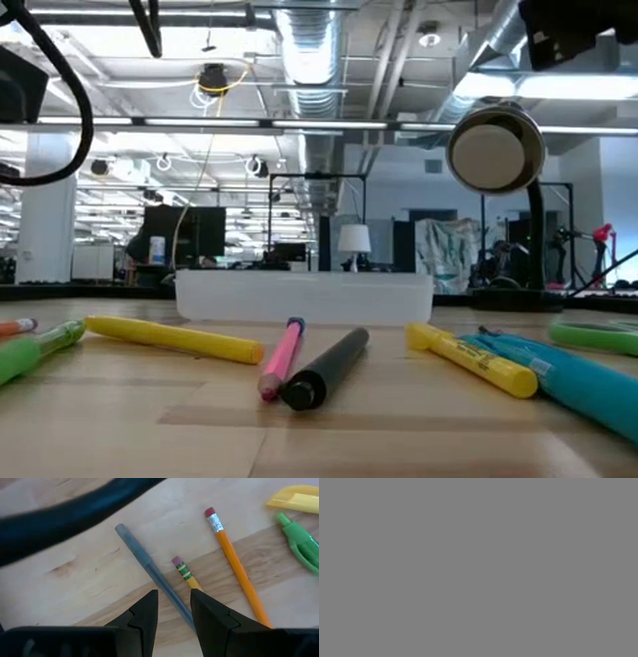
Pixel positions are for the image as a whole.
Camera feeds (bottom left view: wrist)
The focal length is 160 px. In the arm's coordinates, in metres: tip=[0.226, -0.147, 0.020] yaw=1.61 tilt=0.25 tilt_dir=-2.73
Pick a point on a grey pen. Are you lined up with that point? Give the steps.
Grey pen: at (150, 570)
Where the gripper would land: (175, 586)
Offset right in the picture: about -0.022 m
Offset up in the picture: about 0.014 m
Picture right, in the arm's axes = (cos(yaw), sin(yaw)) = (cos(1.61), sin(1.61)) = (-0.039, 0.999)
Picture up, in the arm's axes = (-sin(yaw), cos(yaw)) = (-0.999, -0.039)
Move = offset right * picture right + offset up * picture up = -0.022 * (-0.039, 0.999) + 0.014 * (-0.999, -0.039) = (-0.013, -0.023) m
Goal = tip + move = (0.226, -0.147) + (-0.013, -0.023) = (0.213, -0.170) m
Length of the move = sqrt((-0.013)^2 + (-0.023)^2) = 0.026 m
Lined up (within 0.02 m)? 0.026 >= 0.02, so no
